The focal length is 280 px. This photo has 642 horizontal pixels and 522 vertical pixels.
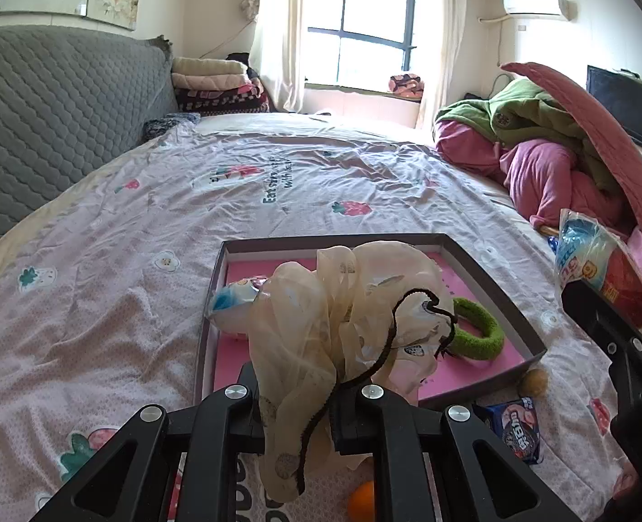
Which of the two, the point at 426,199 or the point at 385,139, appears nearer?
the point at 426,199

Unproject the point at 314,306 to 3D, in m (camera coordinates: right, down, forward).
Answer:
(-0.002, 0.013, 0.079)

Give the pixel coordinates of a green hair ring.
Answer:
[480, 331]

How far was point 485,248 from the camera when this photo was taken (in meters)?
0.403

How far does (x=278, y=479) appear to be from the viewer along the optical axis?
0.212 feet

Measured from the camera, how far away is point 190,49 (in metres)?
1.852

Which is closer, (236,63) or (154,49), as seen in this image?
(154,49)

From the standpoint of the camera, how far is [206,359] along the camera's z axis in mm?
196

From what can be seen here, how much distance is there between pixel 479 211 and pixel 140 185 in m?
0.731

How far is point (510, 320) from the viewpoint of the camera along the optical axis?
0.815ft

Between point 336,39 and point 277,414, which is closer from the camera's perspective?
point 277,414

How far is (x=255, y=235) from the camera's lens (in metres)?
0.396

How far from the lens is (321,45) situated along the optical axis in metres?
2.654

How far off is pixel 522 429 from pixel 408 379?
0.493 ft

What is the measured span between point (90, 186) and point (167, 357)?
57.3 cm

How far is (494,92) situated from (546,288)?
11.229ft

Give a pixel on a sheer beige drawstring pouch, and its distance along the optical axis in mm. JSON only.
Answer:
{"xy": [348, 299], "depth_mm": 83}

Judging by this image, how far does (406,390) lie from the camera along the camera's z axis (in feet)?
0.343

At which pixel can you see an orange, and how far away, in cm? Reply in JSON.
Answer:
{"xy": [361, 499], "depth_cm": 11.9}

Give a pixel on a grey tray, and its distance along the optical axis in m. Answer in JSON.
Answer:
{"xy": [293, 241], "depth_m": 0.341}

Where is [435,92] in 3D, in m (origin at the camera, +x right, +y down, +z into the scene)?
(1.212, -1.752, 2.365)

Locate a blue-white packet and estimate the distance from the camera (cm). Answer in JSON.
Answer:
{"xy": [234, 303], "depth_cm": 21.0}
